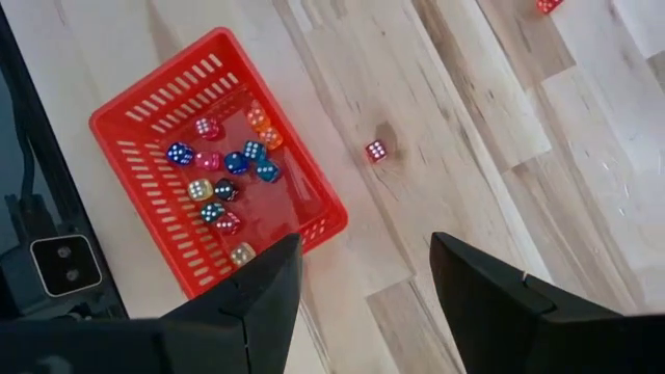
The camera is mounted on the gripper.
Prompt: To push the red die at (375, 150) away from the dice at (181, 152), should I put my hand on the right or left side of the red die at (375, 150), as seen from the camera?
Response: Left

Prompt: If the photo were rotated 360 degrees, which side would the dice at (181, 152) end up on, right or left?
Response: Left

